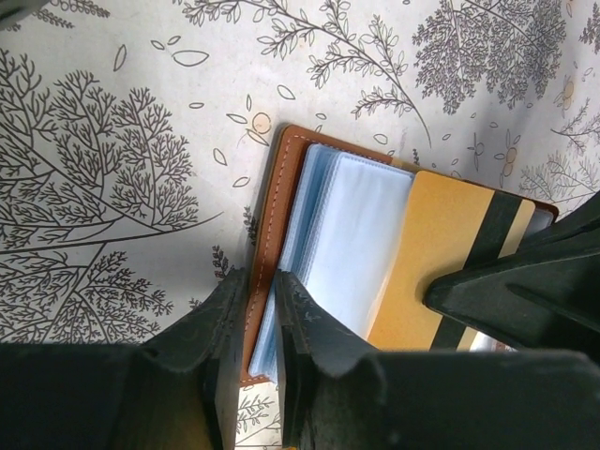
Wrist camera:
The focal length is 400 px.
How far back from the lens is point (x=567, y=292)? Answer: roughly 18.0 cm
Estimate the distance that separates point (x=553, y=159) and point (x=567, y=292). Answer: roughly 12.0 cm
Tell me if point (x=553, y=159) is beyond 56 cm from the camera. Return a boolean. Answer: false
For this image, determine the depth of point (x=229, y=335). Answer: roughly 8.8 cm
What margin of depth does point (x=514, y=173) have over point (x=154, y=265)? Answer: roughly 11.3 cm
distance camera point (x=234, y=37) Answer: roughly 12.7 cm
